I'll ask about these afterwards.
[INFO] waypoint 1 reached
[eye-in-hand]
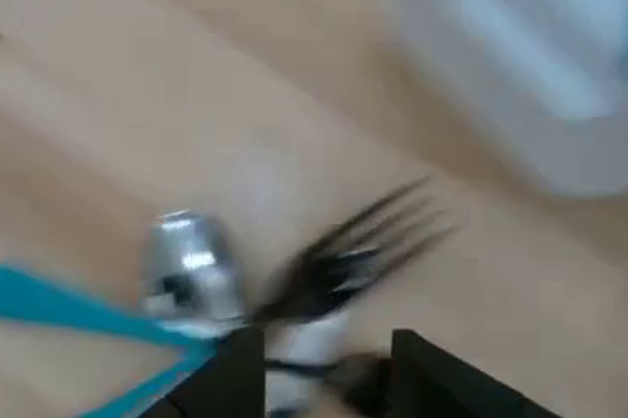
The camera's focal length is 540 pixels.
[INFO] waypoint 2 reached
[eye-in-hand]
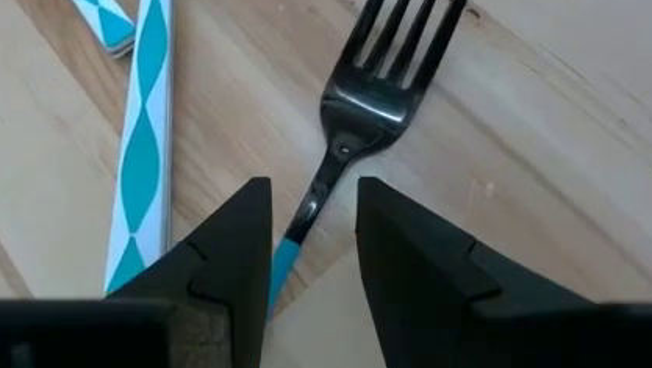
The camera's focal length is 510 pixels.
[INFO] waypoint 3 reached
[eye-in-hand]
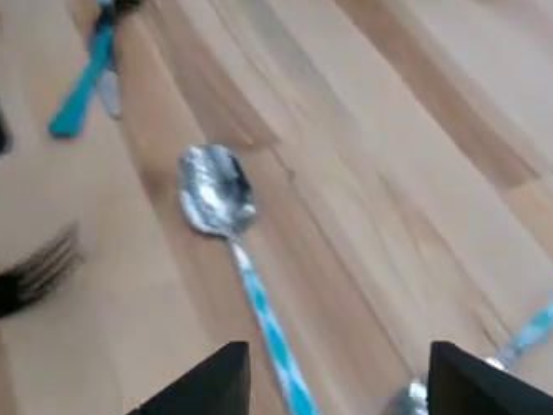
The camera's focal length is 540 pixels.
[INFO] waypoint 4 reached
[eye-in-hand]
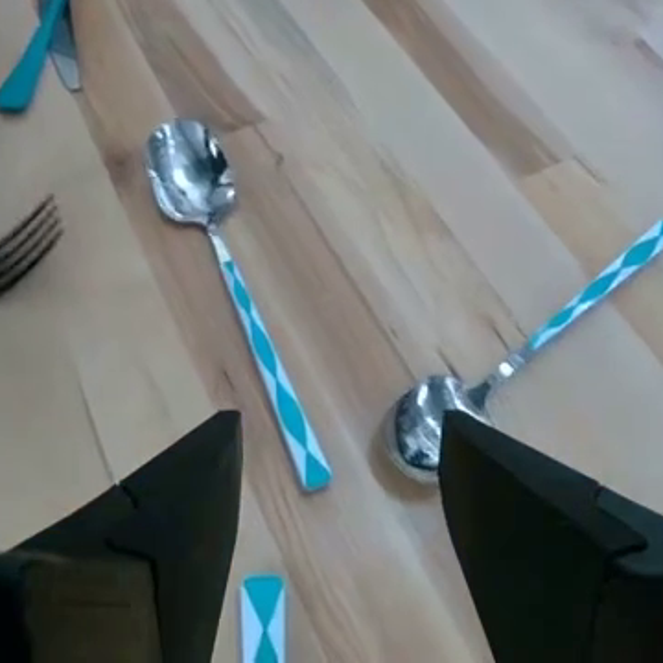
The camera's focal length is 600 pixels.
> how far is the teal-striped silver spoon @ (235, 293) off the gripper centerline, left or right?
About 0.033 m left, I think.
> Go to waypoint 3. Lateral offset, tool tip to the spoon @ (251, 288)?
It comes to 0.030 m left.
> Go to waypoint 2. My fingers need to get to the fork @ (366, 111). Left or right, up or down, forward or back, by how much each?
Roughly 0.016 m right, 0.007 m up and 0.032 m forward.
